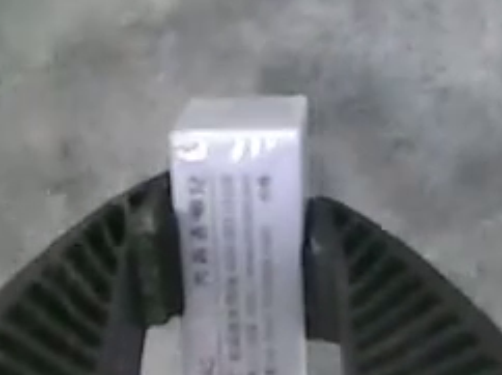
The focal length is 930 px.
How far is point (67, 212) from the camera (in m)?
0.15
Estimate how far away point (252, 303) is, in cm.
12.4
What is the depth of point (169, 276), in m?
0.12
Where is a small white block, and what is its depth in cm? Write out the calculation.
Location: (239, 355)
Endpoints: (183, 329), (303, 328)
Size in pixels = sqrt((303 - 183)**2 + (329 - 328)**2) = 120 px
Real size ~ 1.6 cm
Depth = focal length * real size / size in pixels = 930 * 1.6 / 120 = 12.4 cm
